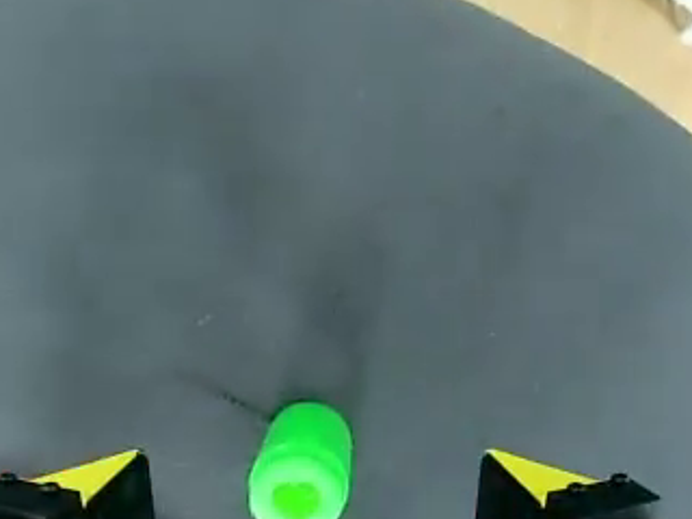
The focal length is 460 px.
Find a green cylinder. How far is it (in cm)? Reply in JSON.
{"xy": [299, 470], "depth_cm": 10.0}
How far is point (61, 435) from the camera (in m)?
0.151
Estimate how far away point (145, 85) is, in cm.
15.6
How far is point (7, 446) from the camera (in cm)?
15.1
